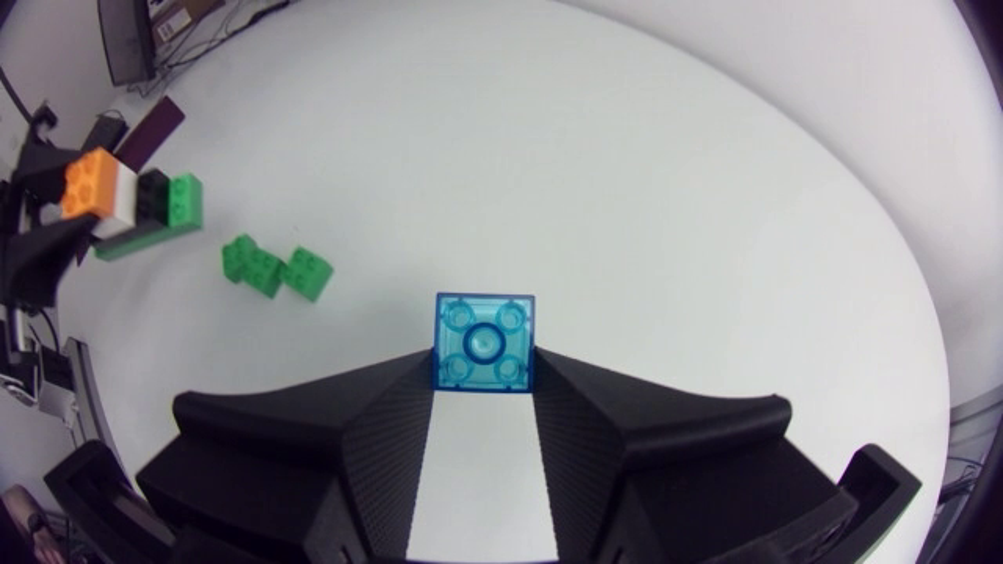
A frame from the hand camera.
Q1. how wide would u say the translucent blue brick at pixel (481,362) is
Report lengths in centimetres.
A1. Looks like 3.0 centimetres.

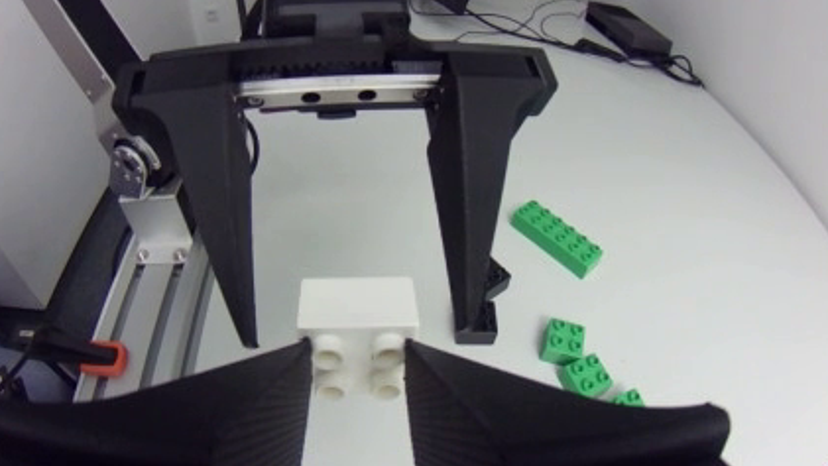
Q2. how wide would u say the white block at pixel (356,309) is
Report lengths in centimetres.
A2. Looks like 2.7 centimetres.

